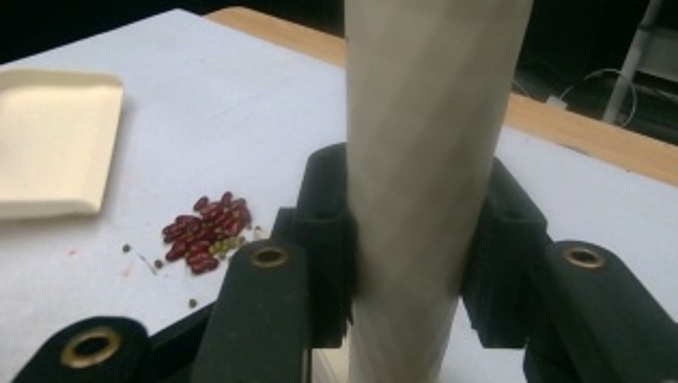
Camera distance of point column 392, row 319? around 9.0 centimetres
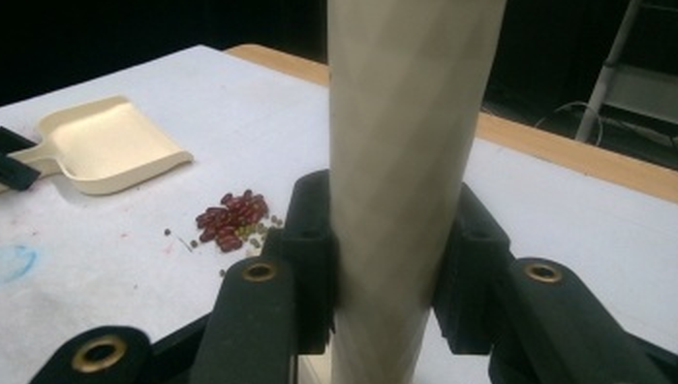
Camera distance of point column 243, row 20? around 160.0 centimetres
